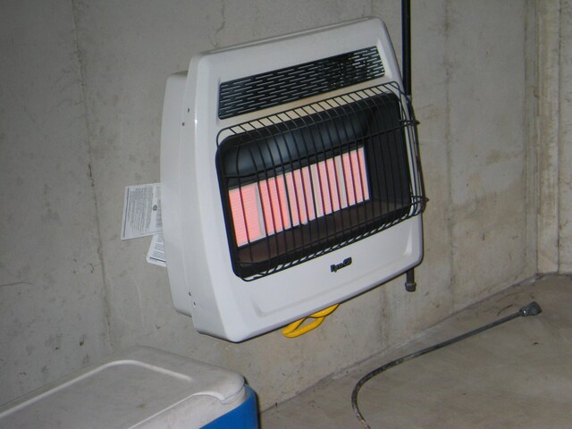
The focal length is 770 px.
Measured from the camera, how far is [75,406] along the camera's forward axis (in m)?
1.40

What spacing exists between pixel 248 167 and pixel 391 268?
0.51m

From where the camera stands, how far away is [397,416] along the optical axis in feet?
6.82

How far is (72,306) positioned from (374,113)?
81 cm

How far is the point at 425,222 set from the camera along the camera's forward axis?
2.51 m

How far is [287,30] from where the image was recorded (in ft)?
6.61

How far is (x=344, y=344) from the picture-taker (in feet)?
7.66

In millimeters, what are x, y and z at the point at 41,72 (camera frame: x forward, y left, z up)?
(1540, 489, 283)

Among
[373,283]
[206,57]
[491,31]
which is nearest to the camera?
[206,57]

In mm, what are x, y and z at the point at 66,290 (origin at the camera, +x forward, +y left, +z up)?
(1645, 468, -163)

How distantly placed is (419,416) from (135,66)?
46.0 inches

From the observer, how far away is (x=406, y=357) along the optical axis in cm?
238

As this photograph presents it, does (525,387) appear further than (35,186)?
Yes

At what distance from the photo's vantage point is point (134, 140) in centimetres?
172

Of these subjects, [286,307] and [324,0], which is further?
[324,0]

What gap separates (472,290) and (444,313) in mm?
163

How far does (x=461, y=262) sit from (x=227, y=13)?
1.29 metres

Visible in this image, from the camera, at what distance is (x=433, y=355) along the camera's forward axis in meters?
2.42

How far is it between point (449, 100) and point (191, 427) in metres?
1.54

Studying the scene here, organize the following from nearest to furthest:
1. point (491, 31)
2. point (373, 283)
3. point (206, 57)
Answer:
point (206, 57) → point (373, 283) → point (491, 31)

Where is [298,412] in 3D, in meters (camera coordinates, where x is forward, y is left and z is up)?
(2.14, -0.03, -0.55)

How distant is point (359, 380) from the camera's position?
7.49 feet

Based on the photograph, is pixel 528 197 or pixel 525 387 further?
pixel 528 197
